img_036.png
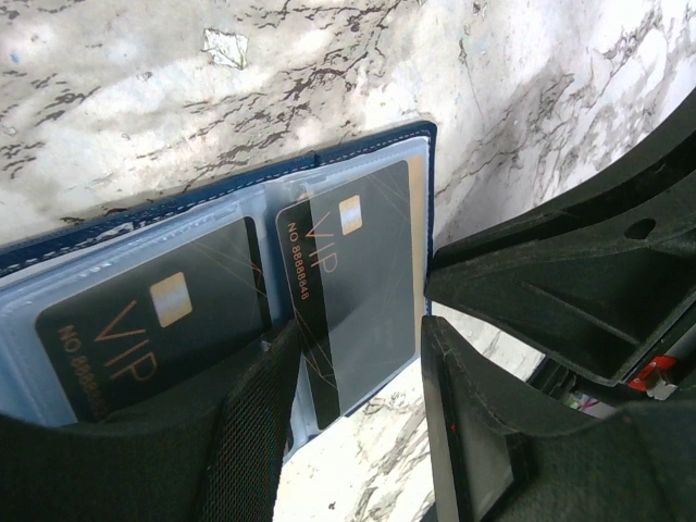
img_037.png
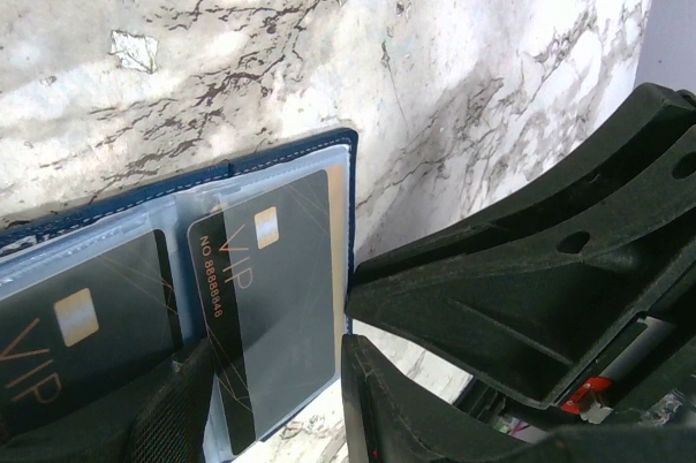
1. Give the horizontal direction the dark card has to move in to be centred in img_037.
right
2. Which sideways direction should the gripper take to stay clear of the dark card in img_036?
right
